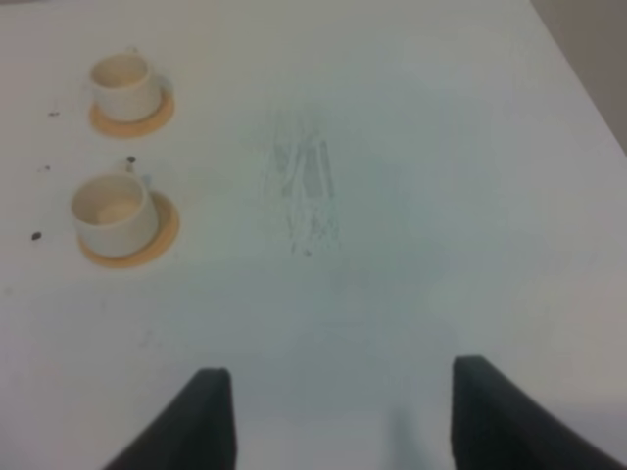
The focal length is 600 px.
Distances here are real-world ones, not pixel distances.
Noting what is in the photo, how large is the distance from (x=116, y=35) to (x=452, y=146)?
0.365m

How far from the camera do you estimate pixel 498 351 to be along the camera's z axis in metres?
0.390

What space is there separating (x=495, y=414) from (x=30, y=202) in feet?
1.534

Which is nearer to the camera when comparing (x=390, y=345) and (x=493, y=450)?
(x=493, y=450)

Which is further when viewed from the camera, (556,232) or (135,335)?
(556,232)

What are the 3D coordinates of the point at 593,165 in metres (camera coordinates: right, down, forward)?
(0.226, -0.057, 0.491)

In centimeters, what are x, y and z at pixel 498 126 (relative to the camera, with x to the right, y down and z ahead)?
(15.9, -9.5, 52.2)

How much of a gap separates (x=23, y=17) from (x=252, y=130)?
31.9 centimetres

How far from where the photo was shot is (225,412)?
11.0cm

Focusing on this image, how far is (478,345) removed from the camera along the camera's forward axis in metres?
0.393

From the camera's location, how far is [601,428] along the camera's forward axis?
358mm

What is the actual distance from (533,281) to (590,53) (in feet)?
0.872

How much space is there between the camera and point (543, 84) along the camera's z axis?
0.556 meters

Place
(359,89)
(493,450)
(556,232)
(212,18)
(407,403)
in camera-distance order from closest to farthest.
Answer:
(493,450) < (407,403) < (556,232) < (359,89) < (212,18)

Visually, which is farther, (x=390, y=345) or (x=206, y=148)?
(x=206, y=148)

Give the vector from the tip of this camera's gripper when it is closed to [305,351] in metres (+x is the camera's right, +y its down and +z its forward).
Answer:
(-0.009, 0.046, 0.273)

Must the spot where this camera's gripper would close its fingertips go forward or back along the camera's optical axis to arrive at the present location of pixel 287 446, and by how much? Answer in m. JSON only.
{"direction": "forward", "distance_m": 0.235}

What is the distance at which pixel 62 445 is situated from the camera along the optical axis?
0.358m

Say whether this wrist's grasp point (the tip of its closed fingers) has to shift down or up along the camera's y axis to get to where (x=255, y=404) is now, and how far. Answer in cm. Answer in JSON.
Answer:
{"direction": "down", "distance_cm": 7.5}

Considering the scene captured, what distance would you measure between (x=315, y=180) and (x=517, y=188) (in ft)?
0.528

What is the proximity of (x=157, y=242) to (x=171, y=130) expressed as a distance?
13.0 cm

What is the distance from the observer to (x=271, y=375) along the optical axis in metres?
0.383

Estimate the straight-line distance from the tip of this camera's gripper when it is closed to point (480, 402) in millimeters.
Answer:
33

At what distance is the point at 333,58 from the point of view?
0.589 meters

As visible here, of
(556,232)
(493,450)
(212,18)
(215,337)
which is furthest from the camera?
(212,18)

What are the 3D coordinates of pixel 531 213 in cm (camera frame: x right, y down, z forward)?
(16.6, -1.7, 46.1)

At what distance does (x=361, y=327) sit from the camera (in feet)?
1.322
